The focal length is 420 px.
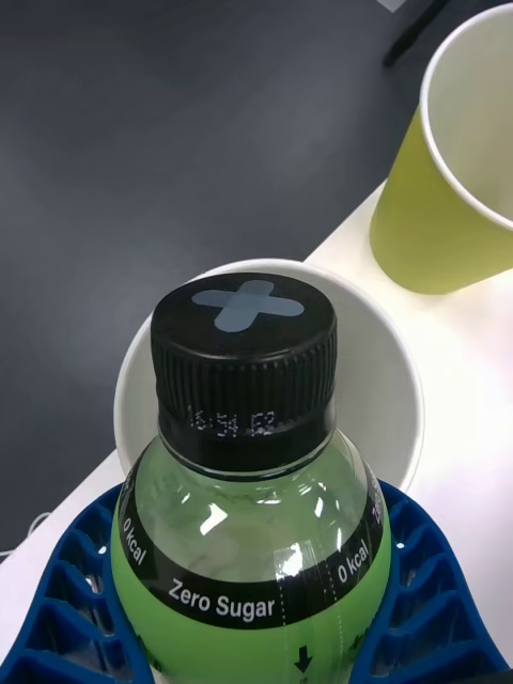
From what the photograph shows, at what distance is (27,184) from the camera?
53.12 inches

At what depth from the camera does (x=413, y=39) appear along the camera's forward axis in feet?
4.538

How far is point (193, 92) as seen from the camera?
1420 millimetres

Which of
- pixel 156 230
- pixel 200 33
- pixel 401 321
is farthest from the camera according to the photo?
pixel 200 33

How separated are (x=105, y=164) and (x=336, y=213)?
0.773m

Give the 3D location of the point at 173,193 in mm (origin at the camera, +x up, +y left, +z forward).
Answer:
(487, 263, 1359)

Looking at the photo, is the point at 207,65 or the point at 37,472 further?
the point at 207,65

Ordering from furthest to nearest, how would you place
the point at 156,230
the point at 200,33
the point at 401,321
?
the point at 200,33, the point at 156,230, the point at 401,321

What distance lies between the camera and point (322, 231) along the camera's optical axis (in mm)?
1355

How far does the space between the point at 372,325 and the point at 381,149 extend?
1.328 metres

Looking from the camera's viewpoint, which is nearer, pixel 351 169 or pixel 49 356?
pixel 49 356

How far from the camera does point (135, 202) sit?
1350 mm

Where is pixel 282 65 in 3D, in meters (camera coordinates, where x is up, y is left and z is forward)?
(0.967, -0.097, 1.446)

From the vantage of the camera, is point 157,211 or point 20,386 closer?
point 20,386

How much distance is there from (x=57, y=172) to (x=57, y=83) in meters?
0.330

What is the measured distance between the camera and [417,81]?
1.455 m

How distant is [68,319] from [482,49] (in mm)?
1210

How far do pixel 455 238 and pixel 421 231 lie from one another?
1.52 inches

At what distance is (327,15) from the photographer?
1486 millimetres

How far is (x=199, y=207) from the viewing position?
1.354 m

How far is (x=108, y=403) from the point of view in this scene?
1242 mm

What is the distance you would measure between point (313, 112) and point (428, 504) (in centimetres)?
134.7

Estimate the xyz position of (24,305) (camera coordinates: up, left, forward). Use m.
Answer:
(0.120, 0.709, 1.283)
